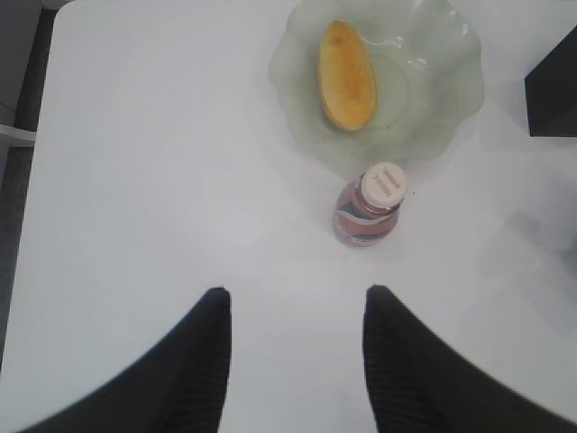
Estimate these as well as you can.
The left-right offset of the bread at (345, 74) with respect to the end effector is 5 centimeters to the right.
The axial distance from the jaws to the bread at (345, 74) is 36 centimeters.
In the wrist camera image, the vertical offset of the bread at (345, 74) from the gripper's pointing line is 3 centimeters up.
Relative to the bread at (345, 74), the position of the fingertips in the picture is lower.
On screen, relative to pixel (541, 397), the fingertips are higher.
